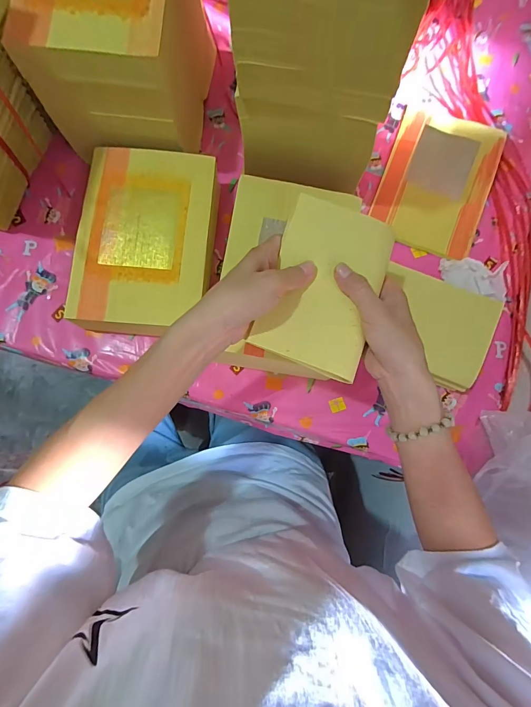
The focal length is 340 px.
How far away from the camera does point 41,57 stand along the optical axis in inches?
13.60

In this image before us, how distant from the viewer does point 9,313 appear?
44.7 cm

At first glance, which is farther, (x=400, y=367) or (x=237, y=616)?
(x=400, y=367)

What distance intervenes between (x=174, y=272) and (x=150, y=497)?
35.4 centimetres

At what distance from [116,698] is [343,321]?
0.974ft

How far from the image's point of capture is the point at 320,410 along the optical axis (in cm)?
45.6

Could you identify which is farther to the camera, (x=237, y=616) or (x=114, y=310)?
(x=114, y=310)

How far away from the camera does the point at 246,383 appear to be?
0.454m

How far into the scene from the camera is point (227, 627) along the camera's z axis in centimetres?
22.1

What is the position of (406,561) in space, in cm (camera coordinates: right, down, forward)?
(15.8, 23.3, 38.0)

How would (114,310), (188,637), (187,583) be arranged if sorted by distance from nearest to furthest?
(188,637)
(187,583)
(114,310)

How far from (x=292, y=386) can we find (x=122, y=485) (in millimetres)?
360

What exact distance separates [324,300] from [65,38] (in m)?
0.376

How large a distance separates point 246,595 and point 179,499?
30.8 cm

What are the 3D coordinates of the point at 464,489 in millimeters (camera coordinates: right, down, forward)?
(192, 131, 327)

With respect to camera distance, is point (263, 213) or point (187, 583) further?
point (263, 213)

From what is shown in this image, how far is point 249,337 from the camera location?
307 mm

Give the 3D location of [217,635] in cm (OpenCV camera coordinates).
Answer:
(-3.0, 17.8, 21.4)

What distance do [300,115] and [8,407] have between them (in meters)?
1.277

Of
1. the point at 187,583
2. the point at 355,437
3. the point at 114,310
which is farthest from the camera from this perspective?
the point at 355,437

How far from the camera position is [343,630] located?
0.222 metres

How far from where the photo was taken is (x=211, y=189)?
1.450 feet

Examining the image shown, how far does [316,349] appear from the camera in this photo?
1.027 feet
